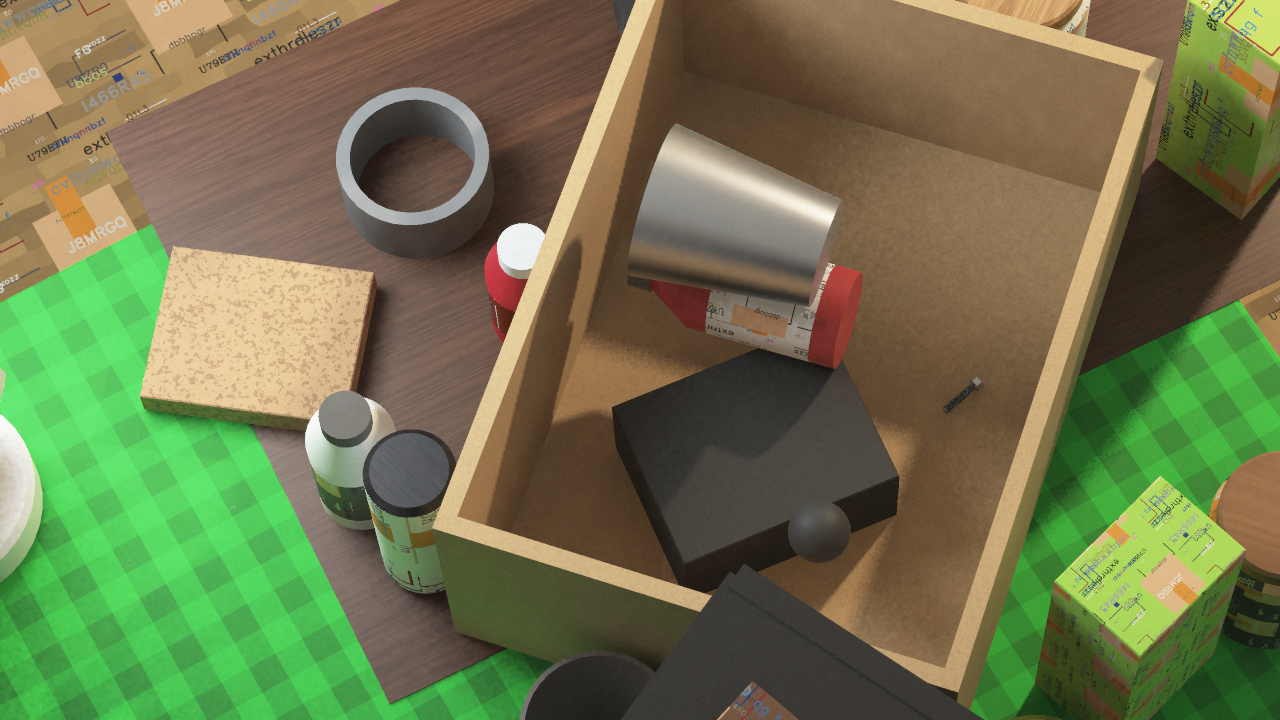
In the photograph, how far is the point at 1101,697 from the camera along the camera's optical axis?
2220 mm

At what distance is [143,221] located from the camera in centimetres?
315.6

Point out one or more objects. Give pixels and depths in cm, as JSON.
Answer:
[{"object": "bottle", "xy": [345, 454], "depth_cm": 226.1}, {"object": "box", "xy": [1138, 609], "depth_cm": 213.0}]

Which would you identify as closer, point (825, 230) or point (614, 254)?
point (825, 230)

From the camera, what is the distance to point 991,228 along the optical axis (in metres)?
2.41

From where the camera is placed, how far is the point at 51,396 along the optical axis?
2.39m

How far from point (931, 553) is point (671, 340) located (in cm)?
20.6

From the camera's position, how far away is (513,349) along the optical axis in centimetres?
220.3

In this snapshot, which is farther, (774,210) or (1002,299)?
(1002,299)

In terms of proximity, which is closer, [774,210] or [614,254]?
[774,210]

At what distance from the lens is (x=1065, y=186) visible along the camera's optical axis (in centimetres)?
241.7

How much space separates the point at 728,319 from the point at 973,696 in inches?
10.22

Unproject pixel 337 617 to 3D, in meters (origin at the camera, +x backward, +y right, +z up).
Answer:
(-2.325, -0.178, -0.151)

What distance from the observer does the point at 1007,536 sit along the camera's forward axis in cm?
215.0

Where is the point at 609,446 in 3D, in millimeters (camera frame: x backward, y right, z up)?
(-2358, -18, -52)

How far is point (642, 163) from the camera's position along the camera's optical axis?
7.895ft

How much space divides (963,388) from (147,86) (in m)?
1.05

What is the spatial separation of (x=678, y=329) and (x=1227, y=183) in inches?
13.46
